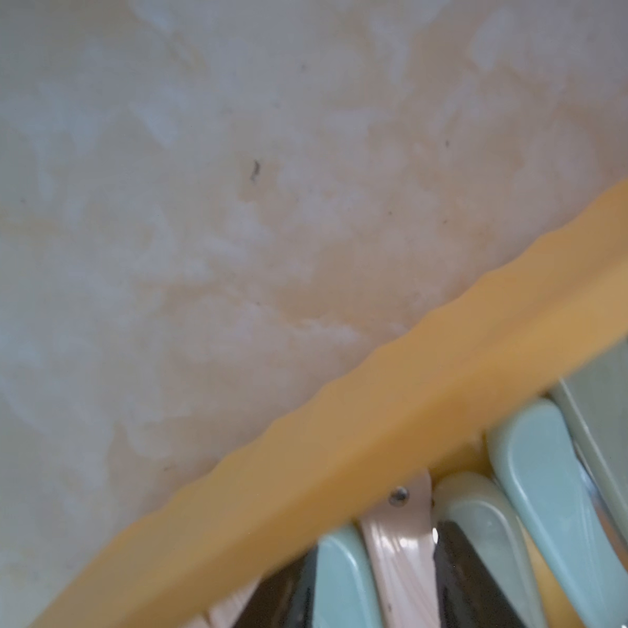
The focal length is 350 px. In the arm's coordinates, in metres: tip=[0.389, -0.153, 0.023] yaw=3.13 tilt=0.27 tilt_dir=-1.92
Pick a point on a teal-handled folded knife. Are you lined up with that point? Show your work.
Teal-handled folded knife: at (340, 576)
Going straight down, the gripper lands at: (361, 524)
Gap right in the picture: about -0.006 m
Gap up in the picture: about -0.013 m
Picture right, in the arm's axes = (cos(yaw), sin(yaw)) = (cos(3.13), sin(3.13)) = (-1.000, 0.012)
Picture up, in the arm's axes = (-sin(yaw), cos(yaw)) = (-0.012, -1.000)
Move = gap right * picture right + gap up * picture up = -0.006 * (-1.000, 0.012) + (-0.013) * (-0.012, -1.000) = (0.006, 0.013) m
Goal = tip + move = (0.389, -0.153) + (0.006, 0.013) = (0.395, -0.140) m
Distance to move = sqrt(0.006^2 + 0.013^2) = 0.014 m
Lined up (within 0.02 m)? 0.014 < 0.02, so yes
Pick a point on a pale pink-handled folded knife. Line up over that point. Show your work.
Pale pink-handled folded knife: at (399, 535)
Going straight down, the gripper lands at: (361, 524)
Gap right in the picture: about 0.010 m
Gap up in the picture: about -0.003 m
Picture right, in the arm's axes = (cos(yaw), sin(yaw)) = (cos(3.13), sin(3.13)) = (-1.000, 0.012)
Picture up, in the arm's axes = (-sin(yaw), cos(yaw)) = (-0.012, -1.000)
Move = gap right * picture right + gap up * picture up = 0.010 * (-1.000, 0.012) + (-0.003) * (-0.012, -1.000) = (-0.010, 0.003) m
Goal = tip + move = (0.389, -0.153) + (-0.010, 0.003) = (0.379, -0.150) m
Distance to move = sqrt((-0.010)^2 + 0.003^2) = 0.010 m
Lined up before moving (within 0.02 m)? 0.010 < 0.02, so yes
